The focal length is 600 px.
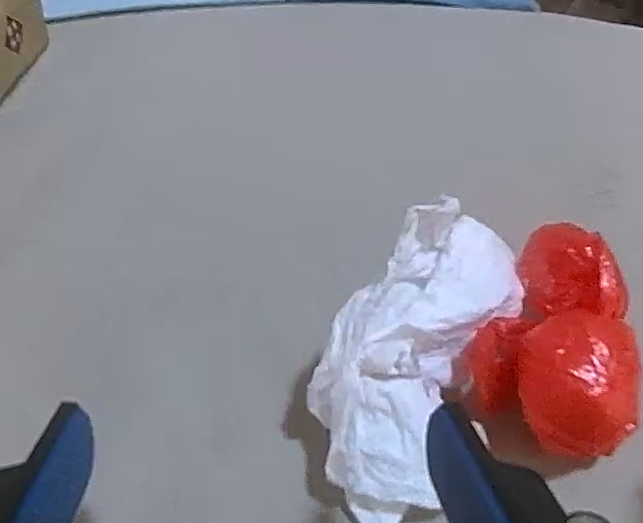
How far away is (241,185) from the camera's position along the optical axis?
28.1cm

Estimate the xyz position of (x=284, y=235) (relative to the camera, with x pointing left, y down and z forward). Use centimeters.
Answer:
(1.6, -1.1, 25.8)

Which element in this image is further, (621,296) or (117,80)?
(117,80)

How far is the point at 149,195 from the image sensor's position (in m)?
0.279

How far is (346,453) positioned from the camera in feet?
0.529

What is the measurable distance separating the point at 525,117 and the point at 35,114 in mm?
299

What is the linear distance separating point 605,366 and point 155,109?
0.277 metres

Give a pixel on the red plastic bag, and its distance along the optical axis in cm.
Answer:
(572,347), 16.5 cm

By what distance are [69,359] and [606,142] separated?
0.970 ft

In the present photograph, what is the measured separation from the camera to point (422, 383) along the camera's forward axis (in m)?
0.170

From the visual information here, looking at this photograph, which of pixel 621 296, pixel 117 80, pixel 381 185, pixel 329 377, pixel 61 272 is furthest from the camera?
pixel 117 80

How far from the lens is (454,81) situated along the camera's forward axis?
0.349 m

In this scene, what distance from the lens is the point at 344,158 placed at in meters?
0.296

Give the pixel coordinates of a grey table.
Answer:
[160, 172]

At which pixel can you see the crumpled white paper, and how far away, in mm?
(404, 347), 170 mm

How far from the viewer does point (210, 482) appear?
0.590 ft

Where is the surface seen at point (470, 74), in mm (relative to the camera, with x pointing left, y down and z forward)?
(-96, -117, 356)

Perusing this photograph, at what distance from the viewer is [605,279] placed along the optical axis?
7.34 inches

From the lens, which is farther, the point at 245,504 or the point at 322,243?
the point at 322,243
